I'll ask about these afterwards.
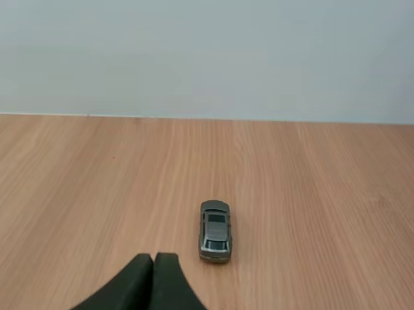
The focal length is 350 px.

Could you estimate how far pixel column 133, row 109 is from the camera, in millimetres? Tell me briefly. Roughly 481 millimeters from the viewpoint.
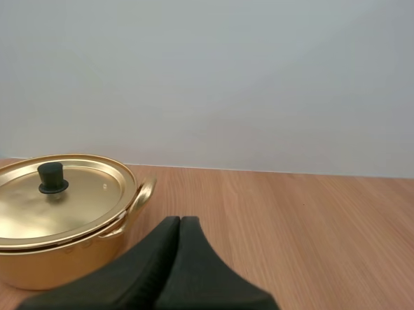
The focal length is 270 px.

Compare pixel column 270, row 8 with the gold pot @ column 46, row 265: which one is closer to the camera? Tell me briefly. The gold pot @ column 46, row 265, I think.
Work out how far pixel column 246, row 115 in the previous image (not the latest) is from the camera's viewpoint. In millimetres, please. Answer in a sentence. That's 483 millimeters.
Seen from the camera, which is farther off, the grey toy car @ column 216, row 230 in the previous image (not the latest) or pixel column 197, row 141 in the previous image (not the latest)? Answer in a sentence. It would be pixel column 197, row 141 in the previous image (not the latest).
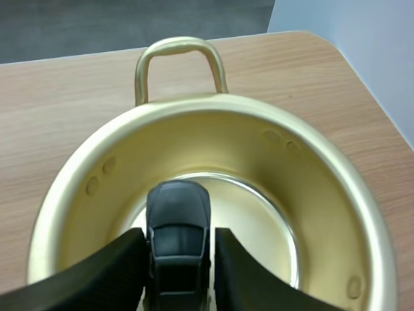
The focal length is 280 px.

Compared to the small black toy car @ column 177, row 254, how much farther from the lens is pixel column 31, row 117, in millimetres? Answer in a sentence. That's about 129 millimeters.
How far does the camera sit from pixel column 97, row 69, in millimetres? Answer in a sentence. It's 263 millimeters away.
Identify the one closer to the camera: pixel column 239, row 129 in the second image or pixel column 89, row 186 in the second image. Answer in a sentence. Pixel column 89, row 186 in the second image is nearer the lens.
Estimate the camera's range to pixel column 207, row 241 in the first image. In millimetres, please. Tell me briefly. Maybe 270 millimeters.
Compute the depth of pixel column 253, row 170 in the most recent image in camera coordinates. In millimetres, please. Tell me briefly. About 195 millimeters.
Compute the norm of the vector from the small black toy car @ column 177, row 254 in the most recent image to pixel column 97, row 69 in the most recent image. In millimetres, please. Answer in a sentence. That's roughly 219 millimeters.
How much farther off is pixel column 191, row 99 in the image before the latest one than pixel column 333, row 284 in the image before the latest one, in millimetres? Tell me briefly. Just about 164 millimeters.
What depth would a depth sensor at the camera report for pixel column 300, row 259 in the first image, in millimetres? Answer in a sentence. Pixel column 300, row 259 in the first image sits about 279 millimeters away.
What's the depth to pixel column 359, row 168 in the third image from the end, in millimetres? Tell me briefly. 388 millimeters, roughly.
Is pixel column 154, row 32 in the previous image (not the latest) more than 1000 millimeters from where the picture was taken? no
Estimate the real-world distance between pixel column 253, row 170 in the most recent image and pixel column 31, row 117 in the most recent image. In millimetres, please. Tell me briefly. Roughly 185 millimeters in a straight line.
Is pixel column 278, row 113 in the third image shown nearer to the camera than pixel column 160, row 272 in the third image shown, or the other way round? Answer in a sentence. Pixel column 160, row 272 in the third image shown is closest.
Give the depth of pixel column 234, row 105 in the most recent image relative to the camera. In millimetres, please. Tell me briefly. Around 162 millimeters.
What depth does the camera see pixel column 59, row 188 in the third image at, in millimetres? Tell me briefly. 125 millimeters, roughly.
